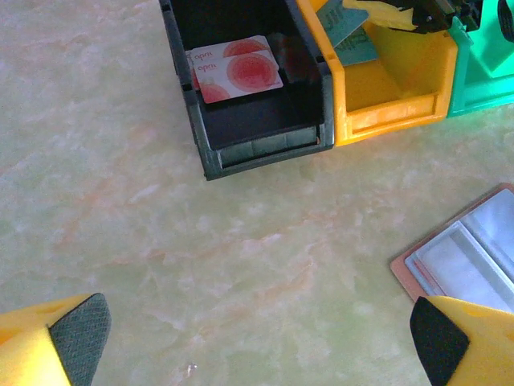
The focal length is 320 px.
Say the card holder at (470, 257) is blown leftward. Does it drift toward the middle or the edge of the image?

The middle

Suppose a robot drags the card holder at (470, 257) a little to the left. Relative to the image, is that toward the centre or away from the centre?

Toward the centre

